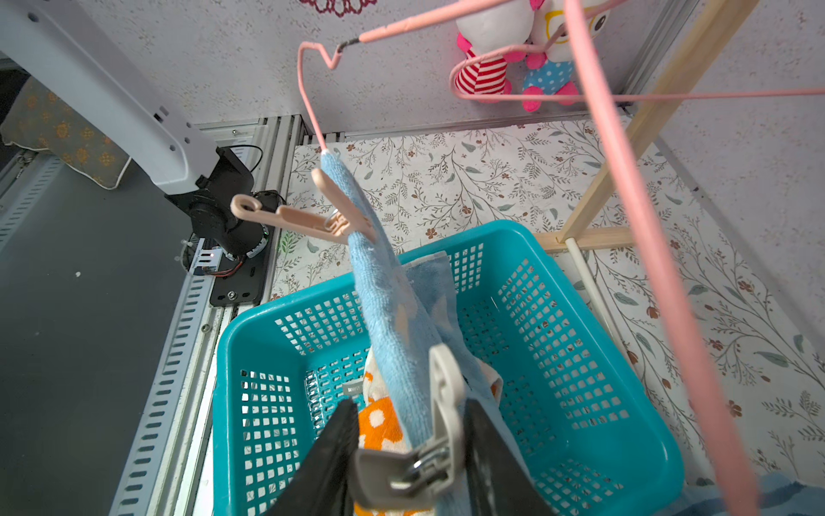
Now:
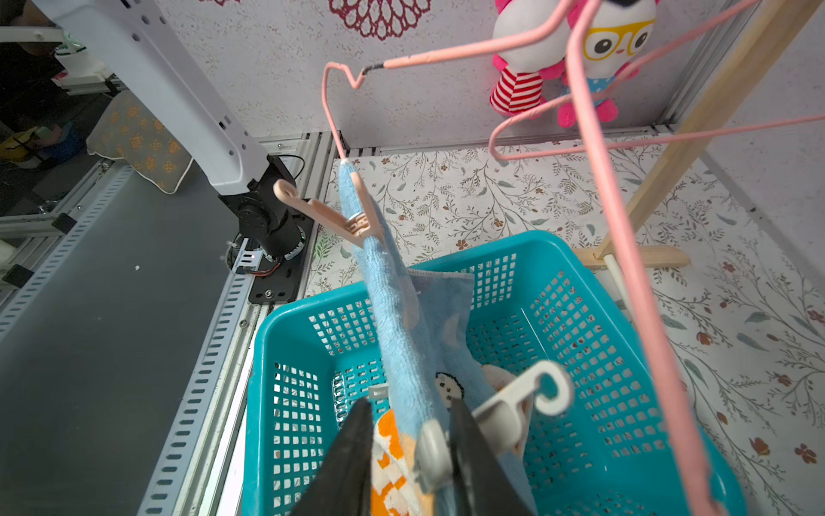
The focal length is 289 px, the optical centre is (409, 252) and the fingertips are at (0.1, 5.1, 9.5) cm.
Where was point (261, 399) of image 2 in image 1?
[228, 412]
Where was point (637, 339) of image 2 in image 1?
[594, 320]
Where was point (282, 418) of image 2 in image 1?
[253, 427]
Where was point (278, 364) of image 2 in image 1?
[245, 372]
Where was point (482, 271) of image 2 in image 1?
[451, 262]
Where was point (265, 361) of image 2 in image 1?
[230, 372]
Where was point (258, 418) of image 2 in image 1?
[226, 432]
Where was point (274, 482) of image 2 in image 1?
[247, 494]
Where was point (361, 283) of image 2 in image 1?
[334, 281]
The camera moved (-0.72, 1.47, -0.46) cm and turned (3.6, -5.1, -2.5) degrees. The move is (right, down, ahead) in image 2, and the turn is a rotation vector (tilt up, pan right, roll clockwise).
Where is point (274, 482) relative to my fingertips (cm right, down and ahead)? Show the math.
Same point in image 1: (247, 494)
Lens distortion: small, but non-square pixels can throw off triangulation
Depth: about 24.0 cm
Right of the camera: about -11.2 cm
Down from the camera: about 17.9 cm
Offset = (right, down, depth) - fingertips = (-11.2, 17.9, 24.0) - (0.1, 5.1, 9.5) = (-11.3, 12.8, 14.5) cm
Would closing now pinch that exact spot? no
